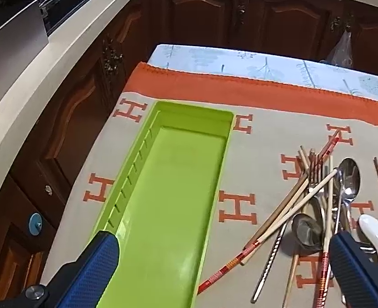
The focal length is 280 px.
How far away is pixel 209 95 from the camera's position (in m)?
0.48

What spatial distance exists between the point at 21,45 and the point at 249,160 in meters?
0.41

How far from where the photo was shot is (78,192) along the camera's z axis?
35.3cm

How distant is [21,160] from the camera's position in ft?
1.19

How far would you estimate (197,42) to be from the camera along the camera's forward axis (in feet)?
3.34

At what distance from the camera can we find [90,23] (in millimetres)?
489

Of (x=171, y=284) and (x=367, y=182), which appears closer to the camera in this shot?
(x=171, y=284)

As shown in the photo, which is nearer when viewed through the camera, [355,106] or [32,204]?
[32,204]

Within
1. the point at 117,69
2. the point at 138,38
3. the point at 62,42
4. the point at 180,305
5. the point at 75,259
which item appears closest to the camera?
the point at 180,305

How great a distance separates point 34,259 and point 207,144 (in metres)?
0.35

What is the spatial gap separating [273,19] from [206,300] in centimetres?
95.2

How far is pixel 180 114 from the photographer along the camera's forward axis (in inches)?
16.16

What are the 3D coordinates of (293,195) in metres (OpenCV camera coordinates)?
(0.132, 0.053, 0.339)

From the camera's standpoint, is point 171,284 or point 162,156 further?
point 162,156

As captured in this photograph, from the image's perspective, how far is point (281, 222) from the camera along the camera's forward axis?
1.015 feet

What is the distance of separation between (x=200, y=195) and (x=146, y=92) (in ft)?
0.73

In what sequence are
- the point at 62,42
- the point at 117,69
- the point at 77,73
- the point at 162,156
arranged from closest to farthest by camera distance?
the point at 162,156
the point at 62,42
the point at 77,73
the point at 117,69

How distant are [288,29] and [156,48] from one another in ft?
1.95

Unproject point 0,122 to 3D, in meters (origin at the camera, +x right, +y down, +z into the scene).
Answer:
(-0.256, -0.041, 0.315)

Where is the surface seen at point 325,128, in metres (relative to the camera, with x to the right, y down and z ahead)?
(0.226, -0.043, 0.429)

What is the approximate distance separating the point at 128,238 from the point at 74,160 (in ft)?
0.96

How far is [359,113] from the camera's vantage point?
455 mm

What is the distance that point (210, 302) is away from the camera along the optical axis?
0.27 m
